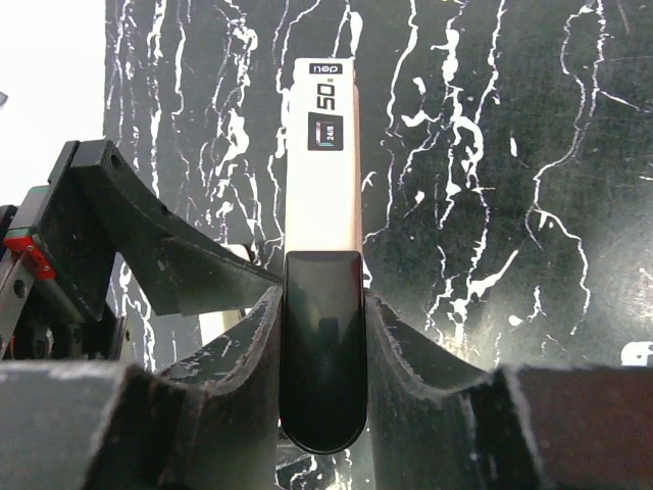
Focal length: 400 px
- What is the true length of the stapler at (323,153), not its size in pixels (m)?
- 0.141 m
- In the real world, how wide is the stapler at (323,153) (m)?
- 0.026 m
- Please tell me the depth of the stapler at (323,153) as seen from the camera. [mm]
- 145 mm
